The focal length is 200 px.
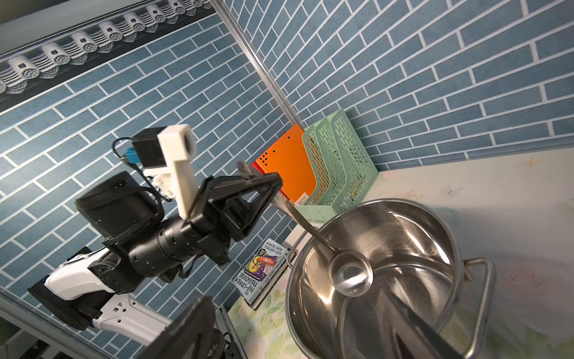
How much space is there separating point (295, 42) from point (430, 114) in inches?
18.61

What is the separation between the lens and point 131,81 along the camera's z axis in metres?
0.65

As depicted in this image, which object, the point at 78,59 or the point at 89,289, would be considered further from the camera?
the point at 78,59

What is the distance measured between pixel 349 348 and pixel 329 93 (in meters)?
0.69

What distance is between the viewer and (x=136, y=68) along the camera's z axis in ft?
2.16

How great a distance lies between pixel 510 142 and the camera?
19.29 inches

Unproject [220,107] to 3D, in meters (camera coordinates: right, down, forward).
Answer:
(-0.268, -0.283, 0.781)

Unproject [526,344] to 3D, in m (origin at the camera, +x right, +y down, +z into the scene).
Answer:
(0.305, 0.191, 0.259)

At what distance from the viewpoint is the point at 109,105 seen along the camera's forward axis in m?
0.62

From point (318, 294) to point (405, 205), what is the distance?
0.22 m

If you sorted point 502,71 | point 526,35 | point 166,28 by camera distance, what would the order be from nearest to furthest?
point 526,35, point 502,71, point 166,28

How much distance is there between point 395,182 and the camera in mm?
674

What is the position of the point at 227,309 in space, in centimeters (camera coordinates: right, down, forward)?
(-23.9, 44.1, 77.2)

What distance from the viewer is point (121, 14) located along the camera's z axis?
64.0 centimetres

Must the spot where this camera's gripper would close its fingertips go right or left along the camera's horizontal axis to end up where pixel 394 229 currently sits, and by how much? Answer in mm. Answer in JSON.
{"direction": "right", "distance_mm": 204}

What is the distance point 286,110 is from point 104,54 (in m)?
0.62

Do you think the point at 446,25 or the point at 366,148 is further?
the point at 366,148

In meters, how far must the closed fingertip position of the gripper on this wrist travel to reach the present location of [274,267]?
0.63

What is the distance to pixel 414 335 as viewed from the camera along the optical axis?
0.07m

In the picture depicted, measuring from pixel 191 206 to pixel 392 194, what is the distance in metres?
0.60

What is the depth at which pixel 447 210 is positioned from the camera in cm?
47.5

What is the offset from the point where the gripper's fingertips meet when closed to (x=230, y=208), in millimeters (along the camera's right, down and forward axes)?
(-69, -26, 141)

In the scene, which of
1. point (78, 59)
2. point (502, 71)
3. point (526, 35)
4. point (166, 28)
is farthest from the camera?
point (166, 28)

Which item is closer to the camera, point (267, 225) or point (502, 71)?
point (502, 71)

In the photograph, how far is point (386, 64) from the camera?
0.55 m

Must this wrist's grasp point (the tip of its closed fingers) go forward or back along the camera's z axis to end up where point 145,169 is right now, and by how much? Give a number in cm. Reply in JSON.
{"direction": "forward", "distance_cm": 12.0}

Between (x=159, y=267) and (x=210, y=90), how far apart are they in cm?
68.4
